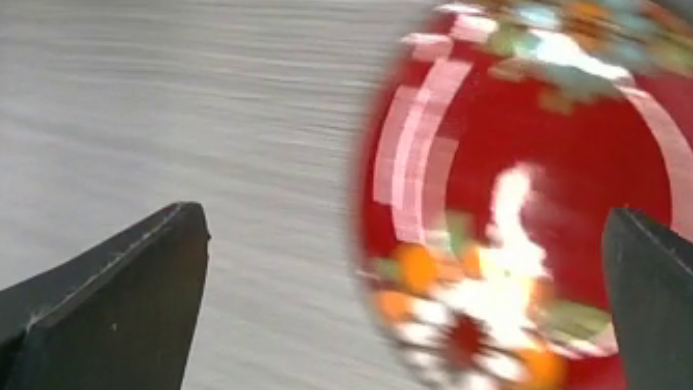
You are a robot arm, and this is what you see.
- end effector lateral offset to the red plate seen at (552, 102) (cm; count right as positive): 5.0
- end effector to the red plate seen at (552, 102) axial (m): 0.104
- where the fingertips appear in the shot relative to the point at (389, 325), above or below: above
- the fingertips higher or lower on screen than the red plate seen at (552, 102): lower
